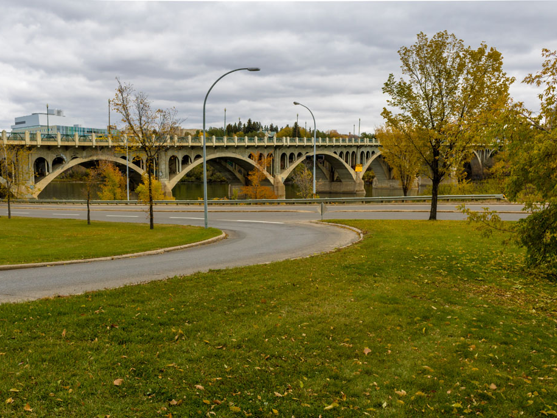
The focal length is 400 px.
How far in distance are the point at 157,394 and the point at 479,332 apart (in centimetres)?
524

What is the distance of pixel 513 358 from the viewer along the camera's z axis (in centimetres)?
597

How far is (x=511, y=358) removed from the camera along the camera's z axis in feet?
19.6

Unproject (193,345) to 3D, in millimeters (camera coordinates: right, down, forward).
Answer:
(-1281, 2043, 5993)

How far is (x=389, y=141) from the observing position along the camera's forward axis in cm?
4709

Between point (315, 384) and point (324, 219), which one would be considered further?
point (324, 219)

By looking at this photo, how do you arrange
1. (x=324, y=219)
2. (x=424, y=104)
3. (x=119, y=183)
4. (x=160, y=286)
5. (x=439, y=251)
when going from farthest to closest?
(x=119, y=183) → (x=324, y=219) → (x=424, y=104) → (x=439, y=251) → (x=160, y=286)

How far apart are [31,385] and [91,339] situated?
1.29 m

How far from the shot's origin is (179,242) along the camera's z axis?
650 inches

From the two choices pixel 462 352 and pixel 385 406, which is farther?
pixel 462 352

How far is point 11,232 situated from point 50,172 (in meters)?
29.8

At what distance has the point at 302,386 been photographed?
5.04m

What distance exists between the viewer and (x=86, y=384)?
15.9 ft

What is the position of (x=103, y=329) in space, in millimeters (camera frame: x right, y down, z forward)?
(-2807, 1924, 6353)

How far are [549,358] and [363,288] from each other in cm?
375

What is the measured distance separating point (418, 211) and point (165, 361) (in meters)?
26.9

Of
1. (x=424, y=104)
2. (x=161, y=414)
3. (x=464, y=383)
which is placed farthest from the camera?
(x=424, y=104)

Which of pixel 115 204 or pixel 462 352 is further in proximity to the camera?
pixel 115 204

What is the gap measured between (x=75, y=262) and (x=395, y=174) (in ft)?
162

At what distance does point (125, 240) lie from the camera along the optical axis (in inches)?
678

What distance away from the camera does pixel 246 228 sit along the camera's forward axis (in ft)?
75.2

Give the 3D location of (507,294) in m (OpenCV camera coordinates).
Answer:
(5.06, 1.89, 8.98)

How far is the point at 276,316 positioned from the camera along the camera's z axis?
7.21 metres
